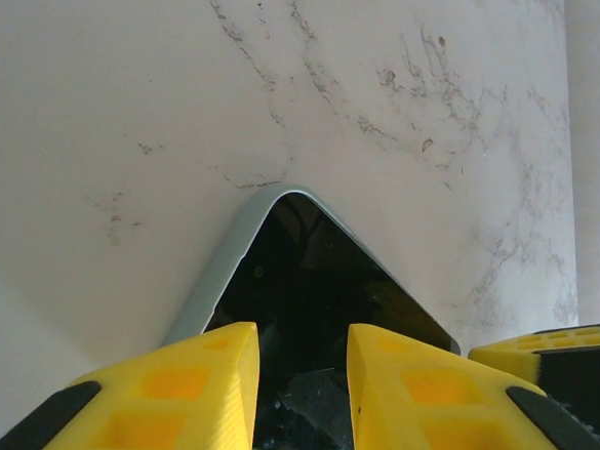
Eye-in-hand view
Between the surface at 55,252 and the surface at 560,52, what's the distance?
Approximately 22.8 inches.

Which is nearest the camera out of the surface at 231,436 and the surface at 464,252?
The surface at 231,436.

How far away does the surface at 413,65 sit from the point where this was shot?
Approximately 8.1 inches.

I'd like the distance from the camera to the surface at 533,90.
Approximately 15.0 inches.

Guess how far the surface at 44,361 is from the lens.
Approximately 3.3 inches.

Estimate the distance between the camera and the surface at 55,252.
Approximately 3.4 inches.

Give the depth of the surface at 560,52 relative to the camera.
Approximately 18.8 inches.

